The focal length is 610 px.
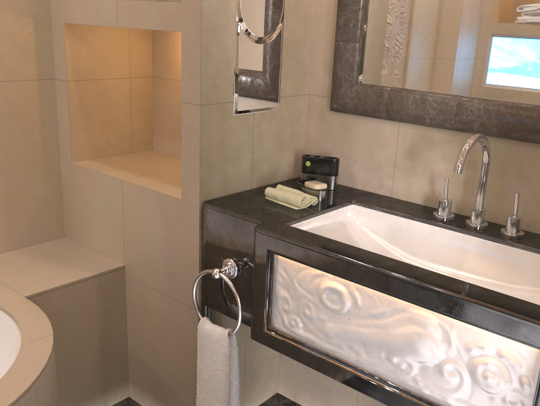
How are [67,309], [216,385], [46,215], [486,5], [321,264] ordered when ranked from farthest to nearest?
[46,215] → [67,309] → [216,385] → [486,5] → [321,264]

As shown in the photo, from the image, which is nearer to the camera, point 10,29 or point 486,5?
point 486,5

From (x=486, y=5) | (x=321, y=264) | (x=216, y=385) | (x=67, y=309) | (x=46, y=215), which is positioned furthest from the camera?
(x=46, y=215)

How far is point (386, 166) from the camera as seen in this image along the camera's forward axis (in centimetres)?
195

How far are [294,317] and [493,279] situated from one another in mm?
534

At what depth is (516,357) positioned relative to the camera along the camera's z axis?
48.5 inches

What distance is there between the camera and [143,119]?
8.01 feet

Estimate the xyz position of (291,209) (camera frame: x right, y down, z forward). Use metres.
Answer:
(0.06, 0.02, 1.77)

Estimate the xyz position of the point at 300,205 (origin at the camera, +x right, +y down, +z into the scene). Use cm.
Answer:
(9, 1, 178)

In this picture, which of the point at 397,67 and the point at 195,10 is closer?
the point at 195,10

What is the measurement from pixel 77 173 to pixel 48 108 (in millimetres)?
253

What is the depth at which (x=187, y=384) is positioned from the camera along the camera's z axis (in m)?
2.03

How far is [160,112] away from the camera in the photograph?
2440mm

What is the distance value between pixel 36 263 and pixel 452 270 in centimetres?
138

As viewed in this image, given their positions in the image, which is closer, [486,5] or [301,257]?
[301,257]

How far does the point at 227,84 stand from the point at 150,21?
289 mm

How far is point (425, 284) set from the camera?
4.30ft

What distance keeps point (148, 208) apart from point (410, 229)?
2.71ft

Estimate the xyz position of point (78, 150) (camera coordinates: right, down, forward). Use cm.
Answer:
(-70, -19, 225)

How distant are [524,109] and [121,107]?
1.44 m

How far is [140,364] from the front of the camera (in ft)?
7.22

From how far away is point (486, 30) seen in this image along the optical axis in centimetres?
164

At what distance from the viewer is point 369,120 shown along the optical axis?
1.96m
